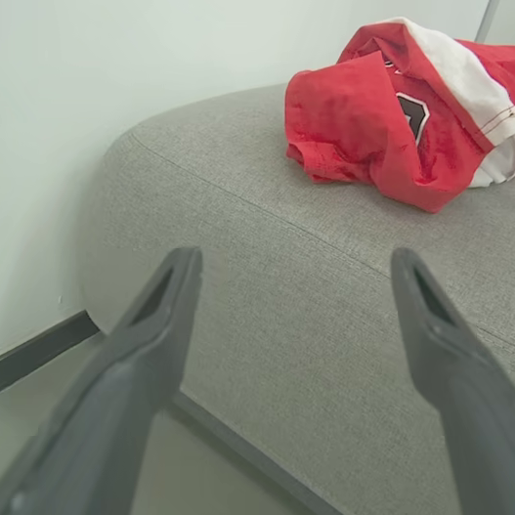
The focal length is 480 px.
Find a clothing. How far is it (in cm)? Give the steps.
Pixel: (411, 120)
Edge pixels: (420, 207), (445, 35)
Span in the image = √((445 - 420)² + (207 - 35)²) = 174 px
Physical span ≈ 13.6 cm
Distance = focal length × physical span / span in the image = 480 × 13.6 / 174 = 37.5 cm
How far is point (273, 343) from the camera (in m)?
0.383
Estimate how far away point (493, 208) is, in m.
0.408
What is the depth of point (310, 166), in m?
0.378
